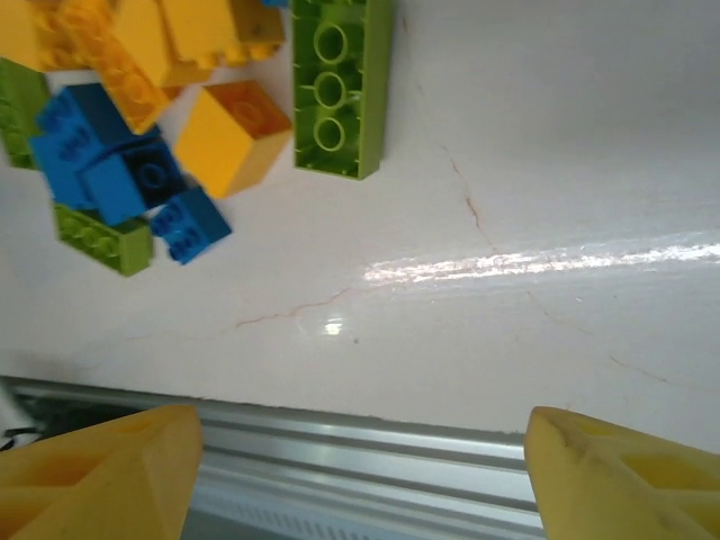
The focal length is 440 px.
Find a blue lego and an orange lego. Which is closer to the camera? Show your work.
Blue lego: pixel (188, 224), depth ≈ 23.5 cm
Orange lego: pixel (236, 134), depth ≈ 18.2 cm
Comparison: 18.2 < 23.5
Closer to the camera: orange lego
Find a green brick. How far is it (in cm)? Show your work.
Pixel: (341, 36)
Edge pixels: (294, 90), (386, 90)
Apparent size = 386 - 294 = 92 px
True size ≈ 3.6 cm
Distance = focal length · true size / apparent size = 440 · 3.6 / 92 = 17.2 cm
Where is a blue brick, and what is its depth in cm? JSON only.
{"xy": [81, 120], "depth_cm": 21.0}
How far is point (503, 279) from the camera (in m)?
0.190
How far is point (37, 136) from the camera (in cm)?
24.1
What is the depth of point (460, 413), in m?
0.233
